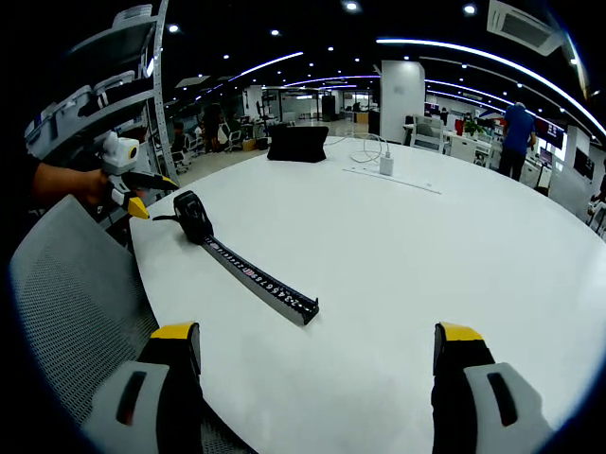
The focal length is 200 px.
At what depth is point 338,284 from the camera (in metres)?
0.237

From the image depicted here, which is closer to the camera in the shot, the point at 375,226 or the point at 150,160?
the point at 375,226

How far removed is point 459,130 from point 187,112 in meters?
7.302

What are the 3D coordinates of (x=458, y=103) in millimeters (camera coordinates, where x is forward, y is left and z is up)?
(4029, -4664, 4068)

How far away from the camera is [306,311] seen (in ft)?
0.625

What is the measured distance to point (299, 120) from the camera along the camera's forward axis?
18.080 ft

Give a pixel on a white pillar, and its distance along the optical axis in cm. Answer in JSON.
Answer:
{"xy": [402, 87], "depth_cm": 404.1}

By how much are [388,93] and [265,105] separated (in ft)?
12.198

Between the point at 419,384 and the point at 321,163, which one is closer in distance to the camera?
the point at 419,384

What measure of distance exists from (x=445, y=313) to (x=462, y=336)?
0.141 meters

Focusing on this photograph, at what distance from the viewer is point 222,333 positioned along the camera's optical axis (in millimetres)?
183

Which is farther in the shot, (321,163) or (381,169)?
(321,163)

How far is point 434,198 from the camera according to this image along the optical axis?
1.372 feet

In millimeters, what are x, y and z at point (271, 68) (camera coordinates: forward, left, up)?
(4666, 1245, 5152)

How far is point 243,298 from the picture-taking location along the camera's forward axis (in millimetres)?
225

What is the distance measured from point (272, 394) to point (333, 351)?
72 millimetres

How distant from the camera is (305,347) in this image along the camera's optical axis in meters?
0.172

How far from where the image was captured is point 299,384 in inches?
5.52
